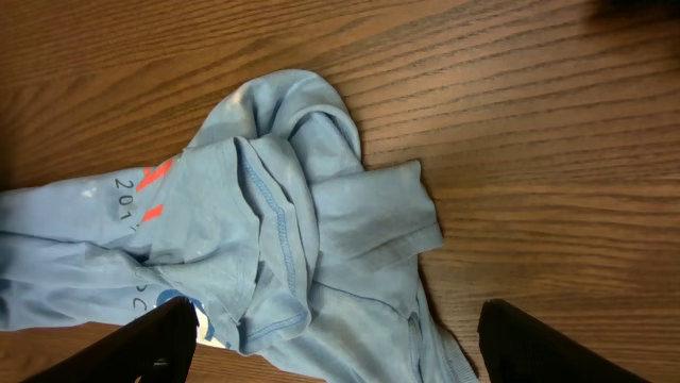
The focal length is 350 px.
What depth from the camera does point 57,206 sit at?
315 mm

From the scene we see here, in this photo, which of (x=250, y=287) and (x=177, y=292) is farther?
(x=177, y=292)

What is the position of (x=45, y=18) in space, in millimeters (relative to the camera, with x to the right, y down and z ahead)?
(-263, -154, 308)

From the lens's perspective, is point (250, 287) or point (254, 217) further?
point (250, 287)

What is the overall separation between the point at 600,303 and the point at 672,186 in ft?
0.265

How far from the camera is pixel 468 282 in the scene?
0.781ft

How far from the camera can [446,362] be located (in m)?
0.239

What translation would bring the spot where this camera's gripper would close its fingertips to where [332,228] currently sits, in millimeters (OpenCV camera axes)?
(-3, -9, 136)

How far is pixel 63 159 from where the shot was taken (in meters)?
0.328

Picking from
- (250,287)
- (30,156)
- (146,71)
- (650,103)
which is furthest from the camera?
(30,156)

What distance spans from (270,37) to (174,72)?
0.089 m

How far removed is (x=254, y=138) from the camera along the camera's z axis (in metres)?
0.222

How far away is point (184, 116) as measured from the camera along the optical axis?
0.927ft

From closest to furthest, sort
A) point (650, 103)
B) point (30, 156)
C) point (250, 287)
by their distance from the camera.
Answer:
point (650, 103) → point (250, 287) → point (30, 156)

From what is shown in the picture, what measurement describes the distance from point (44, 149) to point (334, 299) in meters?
0.318

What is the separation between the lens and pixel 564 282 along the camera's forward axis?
220 millimetres

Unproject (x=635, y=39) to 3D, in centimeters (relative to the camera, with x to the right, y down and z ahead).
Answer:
(16.8, -8.4, 19.2)

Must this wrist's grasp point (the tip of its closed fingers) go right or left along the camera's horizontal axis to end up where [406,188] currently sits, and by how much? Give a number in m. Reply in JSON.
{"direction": "right", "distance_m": 0.046}

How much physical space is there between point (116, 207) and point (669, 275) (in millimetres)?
404

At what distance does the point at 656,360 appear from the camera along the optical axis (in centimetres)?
21.2

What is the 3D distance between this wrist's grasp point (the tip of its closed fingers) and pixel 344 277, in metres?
0.152

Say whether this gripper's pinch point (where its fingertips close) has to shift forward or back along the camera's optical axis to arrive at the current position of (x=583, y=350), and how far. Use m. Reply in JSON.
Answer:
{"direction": "back", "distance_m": 0.031}

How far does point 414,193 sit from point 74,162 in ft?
1.039

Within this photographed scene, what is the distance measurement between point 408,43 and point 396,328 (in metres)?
0.193

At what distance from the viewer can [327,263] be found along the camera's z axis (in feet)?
0.796

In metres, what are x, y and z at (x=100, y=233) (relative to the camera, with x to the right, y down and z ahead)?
(-0.214, 0.039, 0.310)

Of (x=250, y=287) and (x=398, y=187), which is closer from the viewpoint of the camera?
(x=398, y=187)
